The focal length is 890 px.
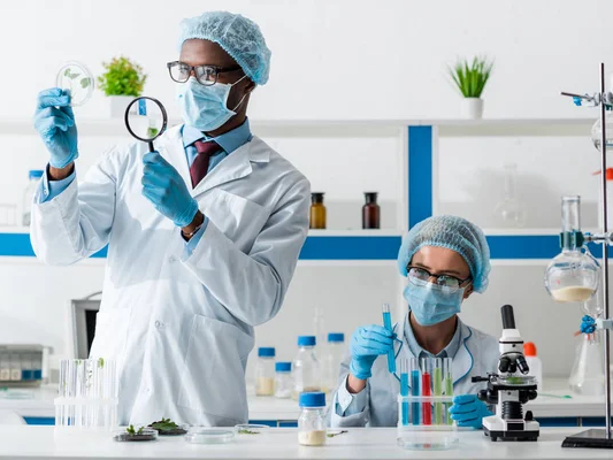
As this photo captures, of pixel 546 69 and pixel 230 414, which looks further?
pixel 546 69

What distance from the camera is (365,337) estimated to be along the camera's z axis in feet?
6.11

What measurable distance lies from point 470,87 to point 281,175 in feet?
4.46

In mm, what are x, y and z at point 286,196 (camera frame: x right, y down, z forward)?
(-45, -79, 2058)

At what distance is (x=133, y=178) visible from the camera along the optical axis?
205 cm

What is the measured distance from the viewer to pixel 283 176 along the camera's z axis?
2.08 metres

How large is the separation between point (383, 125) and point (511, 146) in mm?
685

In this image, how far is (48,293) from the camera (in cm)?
352

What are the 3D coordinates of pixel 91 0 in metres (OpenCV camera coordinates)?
(-0.87, -0.93, 3.60)

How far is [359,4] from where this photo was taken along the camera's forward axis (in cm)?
358

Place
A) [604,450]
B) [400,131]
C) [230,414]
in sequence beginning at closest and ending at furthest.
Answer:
[604,450]
[230,414]
[400,131]

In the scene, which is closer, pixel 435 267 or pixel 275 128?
pixel 435 267

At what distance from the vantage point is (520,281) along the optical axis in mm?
3536

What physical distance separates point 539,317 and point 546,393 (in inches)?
22.1

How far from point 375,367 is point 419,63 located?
69.1 inches

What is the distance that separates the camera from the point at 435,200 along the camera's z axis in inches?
124

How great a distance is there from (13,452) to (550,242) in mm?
2192

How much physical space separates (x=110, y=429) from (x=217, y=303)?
15.3 inches

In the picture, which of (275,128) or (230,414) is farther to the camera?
(275,128)

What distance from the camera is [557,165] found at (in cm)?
357

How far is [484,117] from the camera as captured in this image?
3.33 meters

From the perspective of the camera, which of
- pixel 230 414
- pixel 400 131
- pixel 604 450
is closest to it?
pixel 604 450

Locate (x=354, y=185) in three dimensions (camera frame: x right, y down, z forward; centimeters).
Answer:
(19, -18, 355)
